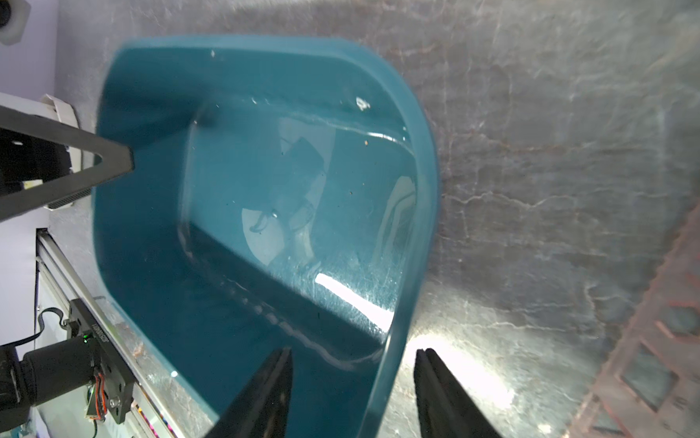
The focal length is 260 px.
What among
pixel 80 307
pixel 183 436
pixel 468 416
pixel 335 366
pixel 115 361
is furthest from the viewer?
pixel 80 307

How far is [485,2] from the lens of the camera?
0.125 m

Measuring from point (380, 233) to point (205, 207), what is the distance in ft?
0.539

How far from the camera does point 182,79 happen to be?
7.34 inches

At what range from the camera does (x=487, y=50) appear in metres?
0.126

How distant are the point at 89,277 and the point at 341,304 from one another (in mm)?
447

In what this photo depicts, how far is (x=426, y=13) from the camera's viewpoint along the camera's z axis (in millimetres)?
138

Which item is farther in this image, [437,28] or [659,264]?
[437,28]

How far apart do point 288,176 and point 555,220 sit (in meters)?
0.149

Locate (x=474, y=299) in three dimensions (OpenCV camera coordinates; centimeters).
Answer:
(6.3, 3.8, 13.5)

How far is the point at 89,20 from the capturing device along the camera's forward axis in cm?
35.9

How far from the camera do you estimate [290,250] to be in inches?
7.23

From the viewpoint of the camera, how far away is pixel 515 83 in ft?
0.400

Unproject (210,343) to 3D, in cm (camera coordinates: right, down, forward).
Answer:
(-9.2, 7.7, 17.6)

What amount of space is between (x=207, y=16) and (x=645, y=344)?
1.128ft

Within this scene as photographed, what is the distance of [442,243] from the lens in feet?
0.463

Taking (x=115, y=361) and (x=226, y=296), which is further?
(x=115, y=361)

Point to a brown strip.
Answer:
[666,332]
